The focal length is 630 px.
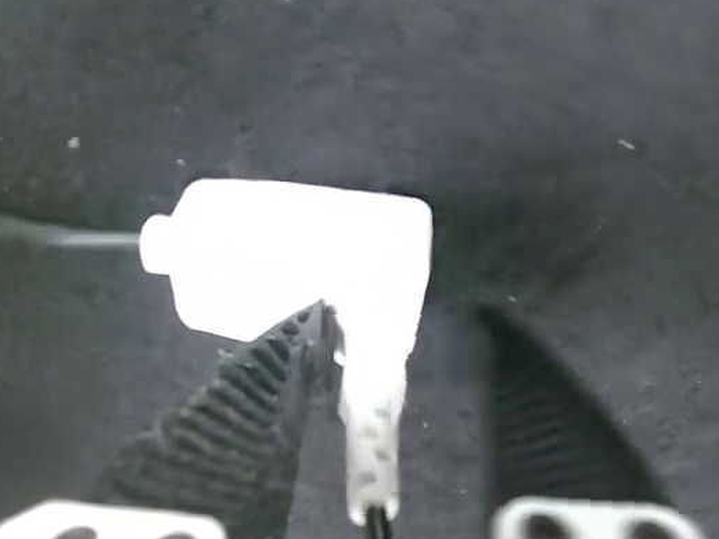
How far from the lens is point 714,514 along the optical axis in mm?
185

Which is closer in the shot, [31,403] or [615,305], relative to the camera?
[615,305]

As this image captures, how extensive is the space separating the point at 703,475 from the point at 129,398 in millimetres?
159

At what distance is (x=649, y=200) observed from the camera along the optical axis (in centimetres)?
12.0

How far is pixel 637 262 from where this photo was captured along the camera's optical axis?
0.130m

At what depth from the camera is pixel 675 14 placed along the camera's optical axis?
97 mm

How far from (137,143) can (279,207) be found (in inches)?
1.18

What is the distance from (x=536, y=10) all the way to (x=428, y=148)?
31mm

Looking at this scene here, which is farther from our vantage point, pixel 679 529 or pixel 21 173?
pixel 21 173

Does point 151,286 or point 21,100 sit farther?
point 151,286

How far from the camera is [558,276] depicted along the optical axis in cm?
13.4

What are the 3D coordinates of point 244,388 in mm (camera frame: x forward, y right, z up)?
(105, -19, -19)

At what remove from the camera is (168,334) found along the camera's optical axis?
159 millimetres

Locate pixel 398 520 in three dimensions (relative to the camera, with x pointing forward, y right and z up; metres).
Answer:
(0.204, 0.012, -0.079)

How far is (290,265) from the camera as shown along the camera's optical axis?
127 mm

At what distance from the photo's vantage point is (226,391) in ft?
0.342

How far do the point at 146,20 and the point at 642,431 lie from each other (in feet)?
0.492

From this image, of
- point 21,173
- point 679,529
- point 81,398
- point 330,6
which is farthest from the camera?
point 81,398

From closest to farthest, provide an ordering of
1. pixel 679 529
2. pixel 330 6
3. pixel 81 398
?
pixel 679 529 < pixel 330 6 < pixel 81 398

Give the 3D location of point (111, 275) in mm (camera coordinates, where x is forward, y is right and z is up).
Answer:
(148, -57, -1)

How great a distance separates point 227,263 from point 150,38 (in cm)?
4.6

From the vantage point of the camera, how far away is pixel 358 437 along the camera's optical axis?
12.0cm
